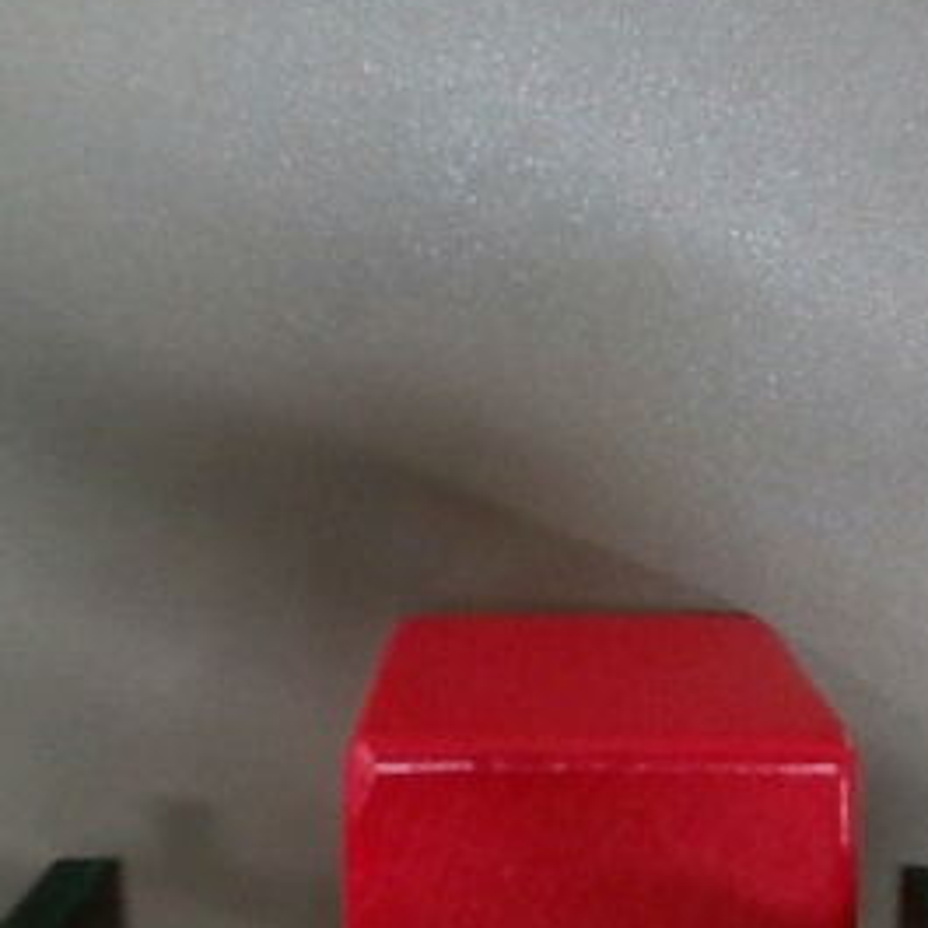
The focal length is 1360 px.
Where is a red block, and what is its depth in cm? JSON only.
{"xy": [600, 807], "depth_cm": 12.7}
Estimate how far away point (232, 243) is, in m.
0.168
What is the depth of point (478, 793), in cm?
12.7
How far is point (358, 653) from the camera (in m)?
0.174
